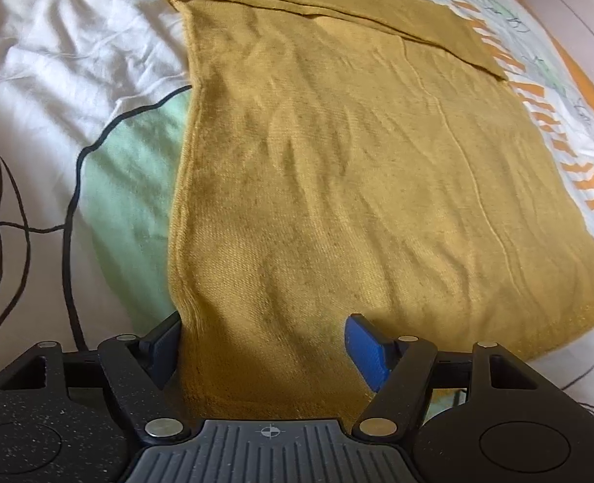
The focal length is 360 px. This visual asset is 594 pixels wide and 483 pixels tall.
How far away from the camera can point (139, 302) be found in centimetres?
13.6

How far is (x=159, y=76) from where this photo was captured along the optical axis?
7.63 inches

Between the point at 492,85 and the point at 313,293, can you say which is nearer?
the point at 313,293

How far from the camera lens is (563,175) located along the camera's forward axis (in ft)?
1.122

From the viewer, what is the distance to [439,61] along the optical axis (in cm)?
32.6

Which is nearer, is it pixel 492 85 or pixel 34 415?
pixel 34 415

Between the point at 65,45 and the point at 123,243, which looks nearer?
the point at 123,243

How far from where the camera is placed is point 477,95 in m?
0.325

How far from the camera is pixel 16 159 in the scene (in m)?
0.136

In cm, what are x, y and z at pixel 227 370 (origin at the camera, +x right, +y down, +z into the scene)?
(-2.6, 5.0, 13.2)

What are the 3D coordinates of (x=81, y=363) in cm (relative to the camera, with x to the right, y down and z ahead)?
(-5.7, 3.3, 8.1)

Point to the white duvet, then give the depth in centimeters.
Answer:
(6,73), 15.1 centimeters

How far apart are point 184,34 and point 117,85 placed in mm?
75

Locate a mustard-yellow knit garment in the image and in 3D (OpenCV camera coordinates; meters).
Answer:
(347,166), at (0.030, -0.044, 0.209)

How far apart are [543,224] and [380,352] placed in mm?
253

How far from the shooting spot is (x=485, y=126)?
29.2 centimetres

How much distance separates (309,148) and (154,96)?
0.313 ft

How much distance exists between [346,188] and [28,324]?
0.172 metres

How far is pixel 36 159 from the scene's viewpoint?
140mm
